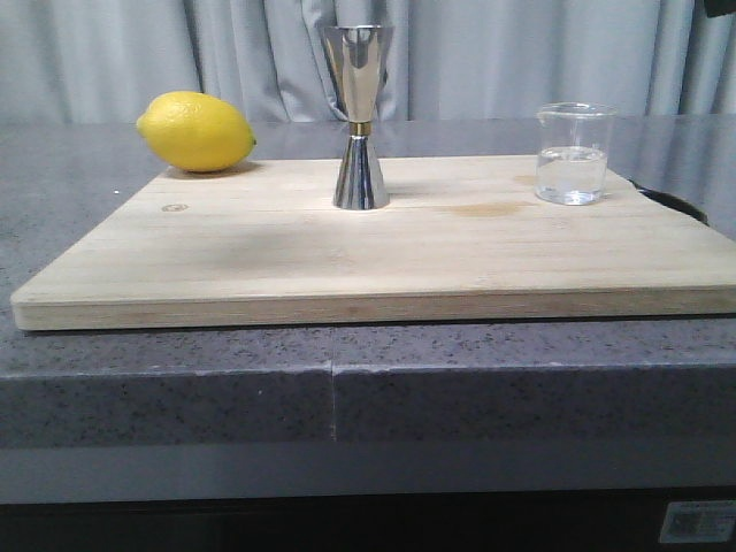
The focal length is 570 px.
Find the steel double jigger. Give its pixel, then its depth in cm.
(360, 51), 34.8 cm
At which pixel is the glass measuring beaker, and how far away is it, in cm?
(568, 173), 37.3 cm
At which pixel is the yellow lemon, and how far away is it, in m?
(193, 131), 0.437 m
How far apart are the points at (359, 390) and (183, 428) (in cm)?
8.1
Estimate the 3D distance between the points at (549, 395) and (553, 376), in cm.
0.9
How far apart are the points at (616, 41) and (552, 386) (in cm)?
71.7
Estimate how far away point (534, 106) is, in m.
0.815
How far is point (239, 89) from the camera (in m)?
0.798
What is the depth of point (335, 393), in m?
0.248
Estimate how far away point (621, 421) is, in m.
0.253
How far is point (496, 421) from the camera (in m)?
0.253
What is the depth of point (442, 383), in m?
0.245
